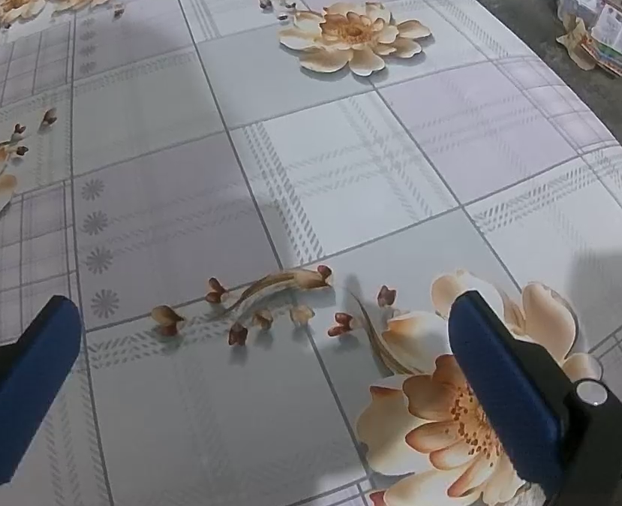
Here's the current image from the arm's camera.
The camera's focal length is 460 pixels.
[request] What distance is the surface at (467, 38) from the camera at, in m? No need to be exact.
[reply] 0.31m.
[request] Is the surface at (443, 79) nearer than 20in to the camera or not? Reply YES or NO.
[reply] YES.
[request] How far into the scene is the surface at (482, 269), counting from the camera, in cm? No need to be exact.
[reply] 21cm.
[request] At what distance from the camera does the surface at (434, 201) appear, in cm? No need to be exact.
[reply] 23cm.
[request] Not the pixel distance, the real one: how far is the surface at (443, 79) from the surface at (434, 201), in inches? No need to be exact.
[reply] 4in.
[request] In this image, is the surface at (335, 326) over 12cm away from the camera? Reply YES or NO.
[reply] YES.
